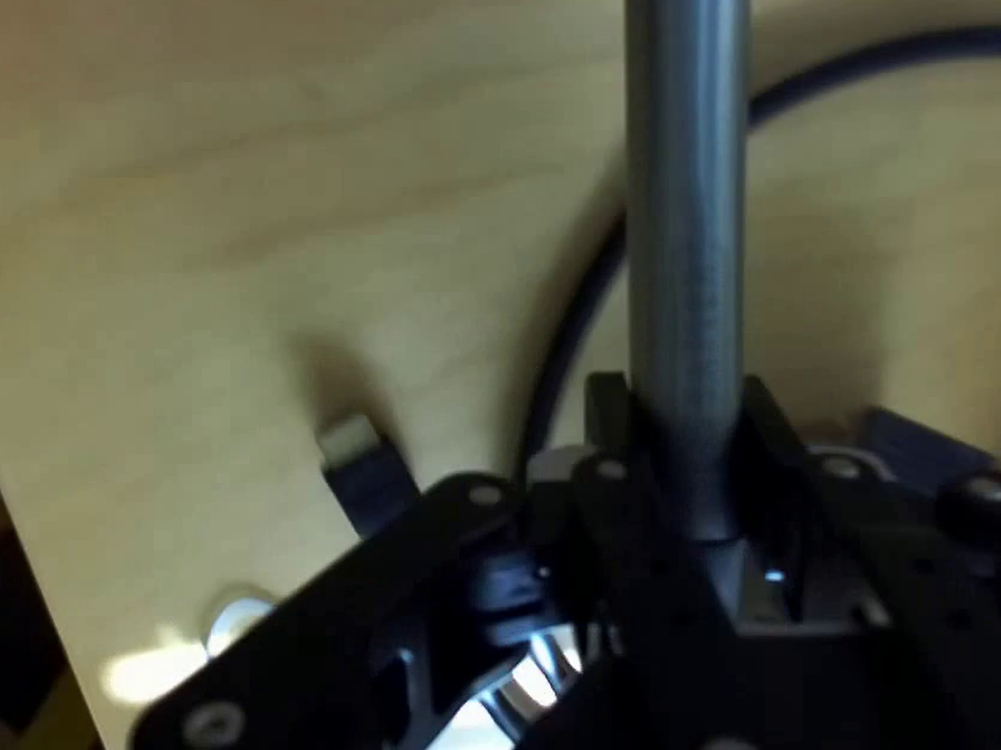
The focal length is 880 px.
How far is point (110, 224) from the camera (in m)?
0.208
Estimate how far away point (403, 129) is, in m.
0.209
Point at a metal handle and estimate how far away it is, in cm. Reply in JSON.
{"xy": [689, 188], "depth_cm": 13.0}
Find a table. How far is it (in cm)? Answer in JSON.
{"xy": [171, 249], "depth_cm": 21.1}
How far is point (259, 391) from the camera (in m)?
0.224
